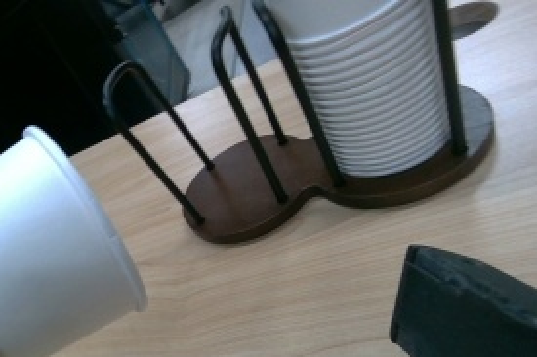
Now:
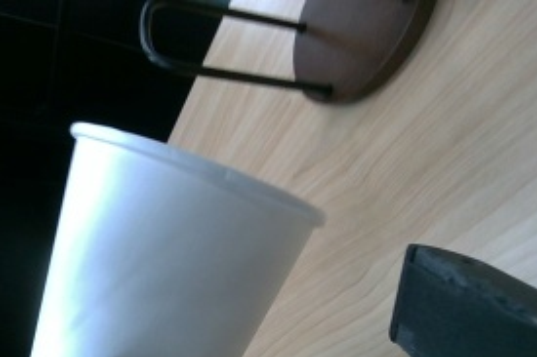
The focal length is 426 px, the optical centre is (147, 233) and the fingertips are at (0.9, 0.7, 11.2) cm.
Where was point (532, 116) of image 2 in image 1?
[299, 322]
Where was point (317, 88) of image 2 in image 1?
[194, 213]
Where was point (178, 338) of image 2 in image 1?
[6, 328]
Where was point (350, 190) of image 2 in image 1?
[171, 299]
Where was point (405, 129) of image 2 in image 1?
[229, 282]
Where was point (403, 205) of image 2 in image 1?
[198, 332]
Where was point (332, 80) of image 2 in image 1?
[207, 216]
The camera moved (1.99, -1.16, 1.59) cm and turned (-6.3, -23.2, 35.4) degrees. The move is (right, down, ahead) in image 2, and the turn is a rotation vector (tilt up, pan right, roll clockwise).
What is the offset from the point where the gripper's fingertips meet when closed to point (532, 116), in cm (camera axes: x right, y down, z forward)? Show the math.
Match in image 1: (299, 322)
Lens distortion: small
With the camera's turn undone = (299, 322) rotated by (6.3, 23.2, -35.4) degrees = (547, 99)
Parallax in y = 99 - 116 = -17 px
Pixels from centre = 99 - 233 = -134 px
Depth = (focal length * move down - pixels from centre * move ahead) / parallax = (426 * (-1.16) - (-134) * 1.59) / (-17) = (-494.16 - (-213.06)) / (-17) = -281.1 / (-17) = 16.5 cm
Right of the camera ≈ 15.1 cm
Down from the camera ≈ -4.6 cm
Offset = (right, down, depth) - fingertips = (15.1, -4.6, 16.5) - (0.9, 0.7, 11.2) = (14.2, -5.3, 5.3) cm
Between the fingers? no
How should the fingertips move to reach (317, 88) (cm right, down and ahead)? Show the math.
Match in image 1: (194, 213)
Lens distortion: small
With the camera's turn undone = (194, 213) rotated by (6.3, 23.2, -35.4) degrees = (337, 78)
Parallax in x = 337 - 317 = 20 px
Pixels from centre = 337 - 147 = 190 px
Depth = (focal length * move right - pixels from centre * move ahead) / parallax = (426 * 1.99 - 190 * 1.59) / 20 = (847.74 - 302.1) / 20 = 545.64 / 20 = 27.3 cm
Right of the camera ≈ 11.0 cm
Down from the camera ≈ -9.4 cm
Offset = (right, down, depth) - fingertips = (11.0, -9.4, 27.3) - (0.9, 0.7, 11.2) = (10.1, -10.1, 16.1) cm
Between the fingers? no
